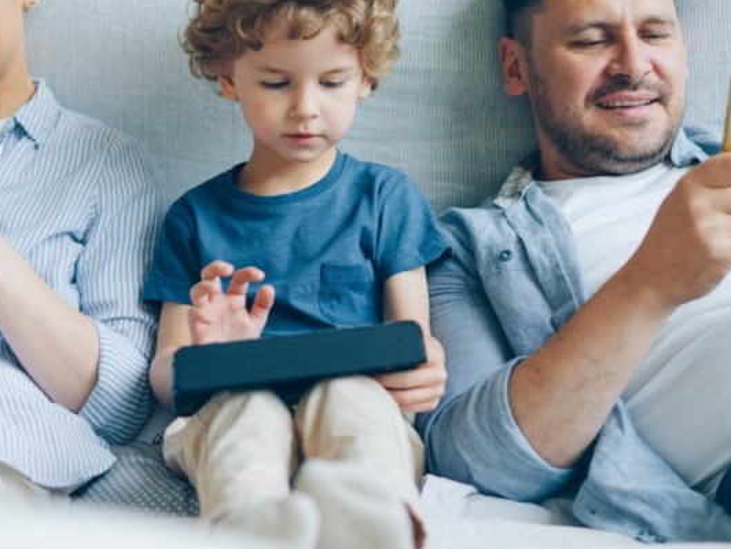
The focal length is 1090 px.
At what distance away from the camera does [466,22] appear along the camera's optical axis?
5.00ft

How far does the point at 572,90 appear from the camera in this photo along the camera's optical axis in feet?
4.63

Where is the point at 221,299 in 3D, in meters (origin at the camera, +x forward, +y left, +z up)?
(1.14, 0.15, -0.03)

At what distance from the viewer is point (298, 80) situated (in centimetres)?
125

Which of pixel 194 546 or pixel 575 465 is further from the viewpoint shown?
pixel 575 465

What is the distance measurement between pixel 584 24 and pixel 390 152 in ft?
1.03

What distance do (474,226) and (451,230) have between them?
0.13 ft

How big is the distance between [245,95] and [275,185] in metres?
0.13

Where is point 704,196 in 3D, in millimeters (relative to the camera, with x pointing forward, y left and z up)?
(1115, -341, 80)

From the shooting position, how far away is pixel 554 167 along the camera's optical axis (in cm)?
149

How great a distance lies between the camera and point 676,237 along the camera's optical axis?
113cm

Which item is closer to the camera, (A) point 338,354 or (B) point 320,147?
(A) point 338,354

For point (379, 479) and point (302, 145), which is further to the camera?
point (302, 145)

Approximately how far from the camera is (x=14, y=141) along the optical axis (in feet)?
4.68

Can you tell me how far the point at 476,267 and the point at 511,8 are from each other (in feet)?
1.23

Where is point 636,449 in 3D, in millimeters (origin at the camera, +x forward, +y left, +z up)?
(1205, -292, -188)

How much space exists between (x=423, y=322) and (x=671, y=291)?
31 centimetres

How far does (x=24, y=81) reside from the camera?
1.48 meters

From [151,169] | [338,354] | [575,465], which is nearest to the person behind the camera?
[338,354]

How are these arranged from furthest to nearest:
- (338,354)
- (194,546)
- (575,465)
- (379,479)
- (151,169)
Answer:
(151,169), (575,465), (338,354), (379,479), (194,546)

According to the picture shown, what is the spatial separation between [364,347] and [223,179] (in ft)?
1.53

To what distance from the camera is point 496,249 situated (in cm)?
137

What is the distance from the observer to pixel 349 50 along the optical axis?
127 cm
